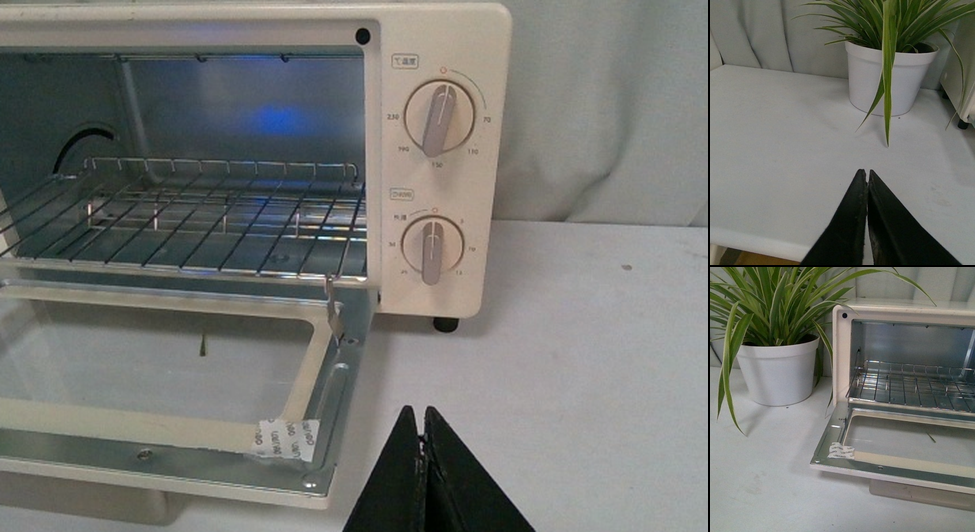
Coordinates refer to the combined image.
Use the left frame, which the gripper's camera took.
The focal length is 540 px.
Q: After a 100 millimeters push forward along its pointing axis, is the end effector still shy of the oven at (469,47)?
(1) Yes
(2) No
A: (1)
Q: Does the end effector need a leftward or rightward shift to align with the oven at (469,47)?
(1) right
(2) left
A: (1)
